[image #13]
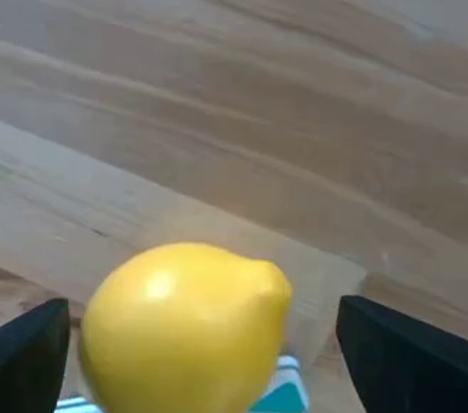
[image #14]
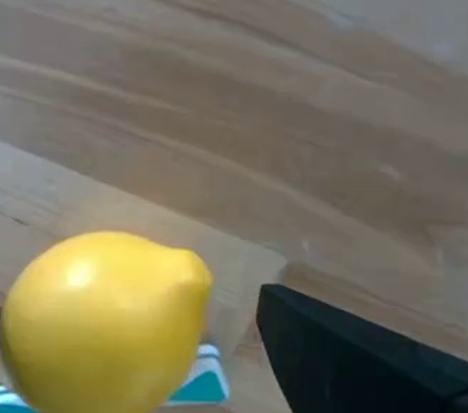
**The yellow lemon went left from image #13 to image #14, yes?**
yes

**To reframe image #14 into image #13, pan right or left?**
left

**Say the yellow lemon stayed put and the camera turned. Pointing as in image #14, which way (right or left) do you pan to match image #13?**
left

